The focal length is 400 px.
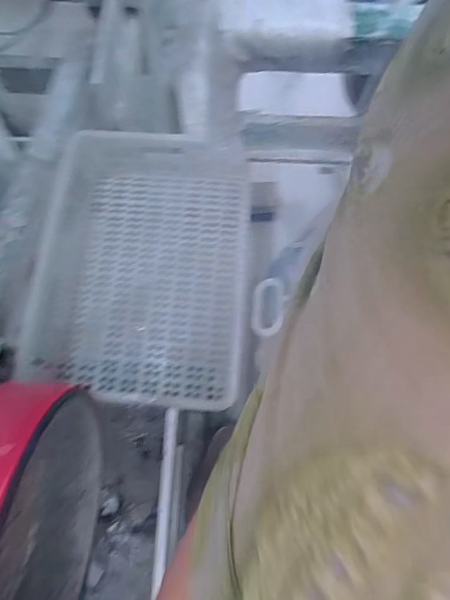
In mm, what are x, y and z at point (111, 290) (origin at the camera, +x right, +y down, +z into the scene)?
(-266, -23, 929)

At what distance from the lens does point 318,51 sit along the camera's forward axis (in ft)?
1.68

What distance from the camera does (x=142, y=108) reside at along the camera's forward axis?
101.9 cm

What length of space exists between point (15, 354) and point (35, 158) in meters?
0.42

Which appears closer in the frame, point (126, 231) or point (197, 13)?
point (126, 231)

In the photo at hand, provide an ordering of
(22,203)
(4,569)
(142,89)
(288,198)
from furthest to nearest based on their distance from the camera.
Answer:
(288,198), (142,89), (22,203), (4,569)

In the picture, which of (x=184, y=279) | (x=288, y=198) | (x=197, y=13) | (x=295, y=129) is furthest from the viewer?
(x=197, y=13)

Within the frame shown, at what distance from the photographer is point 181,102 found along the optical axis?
1.19 m

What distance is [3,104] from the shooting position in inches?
35.75

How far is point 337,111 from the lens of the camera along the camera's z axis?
36.90 inches

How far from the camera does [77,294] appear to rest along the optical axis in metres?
0.92

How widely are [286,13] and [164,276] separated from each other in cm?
58.8

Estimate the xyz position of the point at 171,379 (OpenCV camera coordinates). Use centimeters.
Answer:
(-11.8, 17.4, 86.9)

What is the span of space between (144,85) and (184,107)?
134mm

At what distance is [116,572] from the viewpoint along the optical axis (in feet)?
3.05

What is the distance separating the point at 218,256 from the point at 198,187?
194mm

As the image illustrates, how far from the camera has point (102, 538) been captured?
952 millimetres

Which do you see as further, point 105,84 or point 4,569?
point 105,84

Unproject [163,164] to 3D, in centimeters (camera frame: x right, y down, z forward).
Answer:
(-14.9, -32.9, 96.4)

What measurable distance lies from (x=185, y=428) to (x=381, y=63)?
0.74 metres

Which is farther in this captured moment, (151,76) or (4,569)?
(151,76)

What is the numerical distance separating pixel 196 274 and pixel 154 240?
5.45 inches

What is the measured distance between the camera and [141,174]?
3.342 ft
